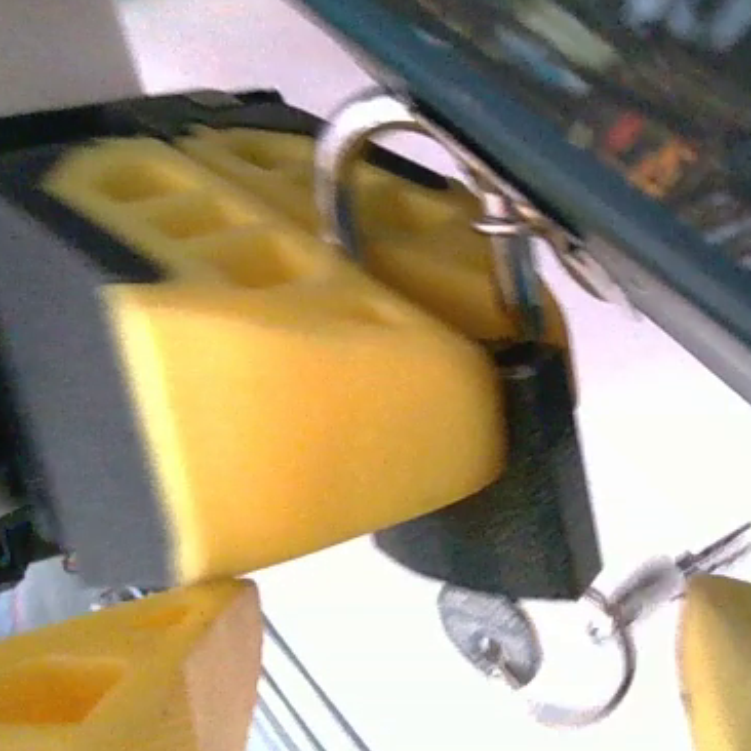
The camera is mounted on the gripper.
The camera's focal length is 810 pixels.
- Are the gripper and the padlock near [516, 493] aligned to within 4cm?
A. Yes
B. No
- A
- Tell me the distance from the viewpoint to the padlock near [516, 493].
A. 8.8cm
B. 4.0cm
- A
